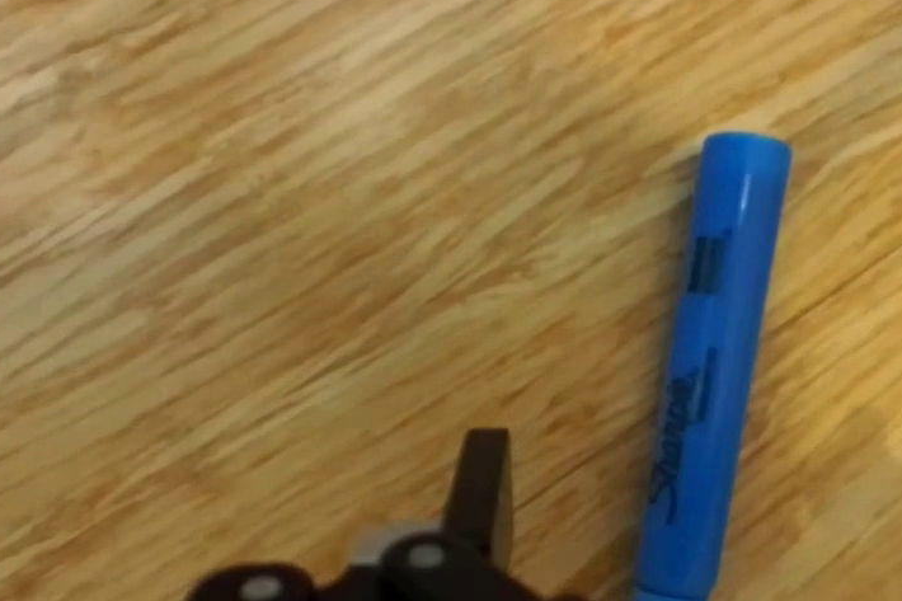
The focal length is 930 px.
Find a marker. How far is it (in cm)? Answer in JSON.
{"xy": [713, 381], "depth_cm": 17.9}
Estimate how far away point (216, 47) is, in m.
0.181
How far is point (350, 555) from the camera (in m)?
0.181
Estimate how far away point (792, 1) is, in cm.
20.2
